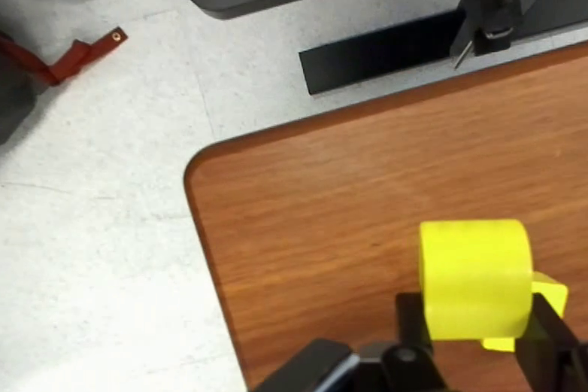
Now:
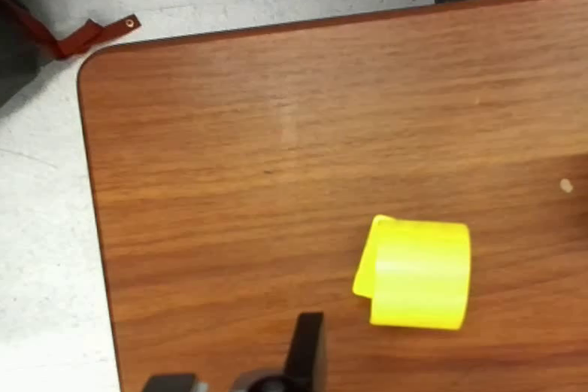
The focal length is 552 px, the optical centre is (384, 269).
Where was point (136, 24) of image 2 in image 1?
[123, 36]
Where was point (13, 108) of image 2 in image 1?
[16, 142]
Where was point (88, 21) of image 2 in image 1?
[75, 41]
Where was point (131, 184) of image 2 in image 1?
[253, 273]
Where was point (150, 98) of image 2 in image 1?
[259, 193]
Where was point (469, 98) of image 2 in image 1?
[551, 152]
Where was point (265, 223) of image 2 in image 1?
[379, 289]
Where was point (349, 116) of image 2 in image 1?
[443, 184]
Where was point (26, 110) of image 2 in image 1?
[30, 142]
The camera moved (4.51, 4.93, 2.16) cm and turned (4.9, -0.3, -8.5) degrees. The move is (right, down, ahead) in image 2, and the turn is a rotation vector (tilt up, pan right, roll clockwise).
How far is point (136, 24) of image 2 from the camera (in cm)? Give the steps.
In image 1: (123, 36)
Lens distortion: small
Corrected for the turn = (123, 36) rotated by (-4.9, 0.3, 8.5) degrees = (168, 56)
Shift in x = 168 - 136 = 32 px
Pixels from centre = 168 - 384 = -216 px
Depth = (focal length · move right - pixels from centre · move ahead) / shift = (552 · 4.51 - (-216) · 2.16) / 32 = (2489.52 - (-466.56)) / 32 = 2956.08 / 32 = 92.4 cm
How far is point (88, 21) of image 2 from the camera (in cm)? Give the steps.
In image 1: (75, 41)
Lens distortion: small
Corrected for the turn = (75, 41) rotated by (-4.9, 0.3, 8.5) degrees = (121, 54)
Shift in x = 121 - 88 = 33 px
Pixels from centre = 121 - 384 = -263 px
Depth = (focal length · move right - pixels from centre · move ahead) / shift = (552 · 4.51 - (-263) · 2.16) / 33 = (2489.52 - (-568.08)) / 33 = 3057.6 / 33 = 92.7 cm
